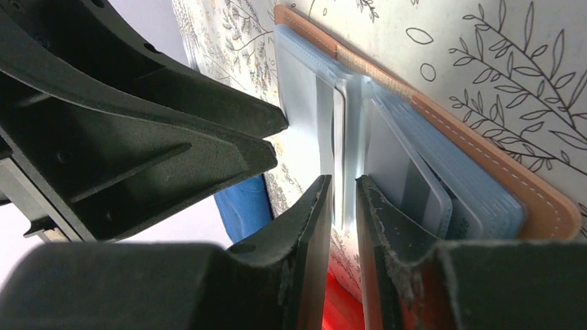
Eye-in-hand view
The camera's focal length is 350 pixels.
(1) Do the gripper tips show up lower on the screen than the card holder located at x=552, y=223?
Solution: no
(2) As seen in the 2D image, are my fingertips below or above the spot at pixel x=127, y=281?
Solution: above
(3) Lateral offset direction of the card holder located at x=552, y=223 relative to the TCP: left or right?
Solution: right
